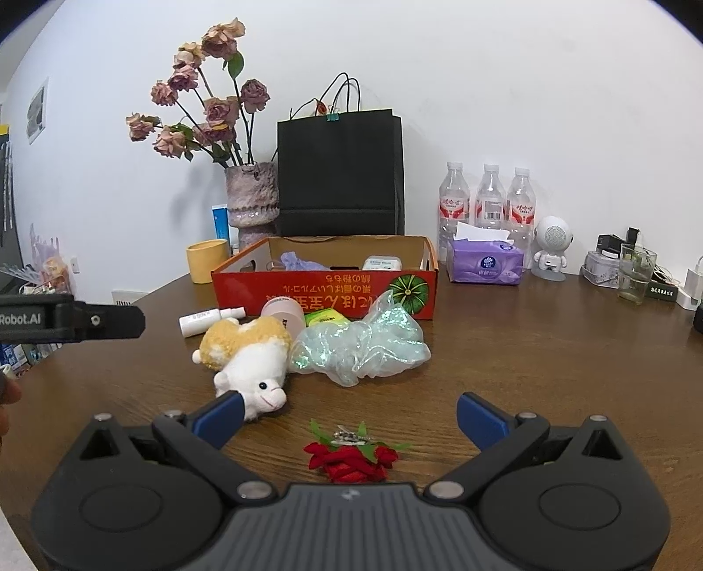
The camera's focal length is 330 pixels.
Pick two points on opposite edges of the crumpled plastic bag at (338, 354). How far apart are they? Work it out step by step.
Physical size: about 13.6 cm
Endpoints: (294, 373), (417, 322)
Size in pixels = sqrt((417 - 294)^2 + (373 - 322)^2) = 133 px
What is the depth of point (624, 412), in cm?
23.7
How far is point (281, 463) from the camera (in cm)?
23.4
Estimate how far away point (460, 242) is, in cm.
58.2
